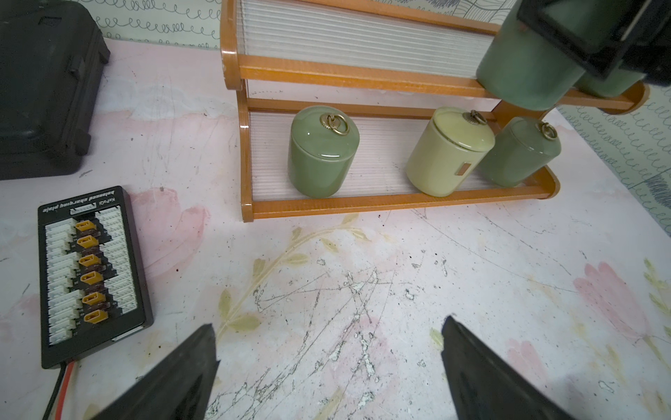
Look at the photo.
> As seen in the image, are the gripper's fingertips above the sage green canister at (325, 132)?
No.
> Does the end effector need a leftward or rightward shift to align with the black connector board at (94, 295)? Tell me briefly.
Left for the black connector board at (94, 295).
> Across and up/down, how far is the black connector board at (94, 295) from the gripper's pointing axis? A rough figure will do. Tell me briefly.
Move the gripper 20 centimeters left and 7 centimeters down.
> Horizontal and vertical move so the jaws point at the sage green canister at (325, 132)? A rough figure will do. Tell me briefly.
Go 1 centimeter left and 4 centimeters up.
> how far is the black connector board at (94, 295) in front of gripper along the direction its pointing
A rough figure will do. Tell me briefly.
9 centimeters in the pointing direction.
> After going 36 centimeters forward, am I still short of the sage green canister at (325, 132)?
No
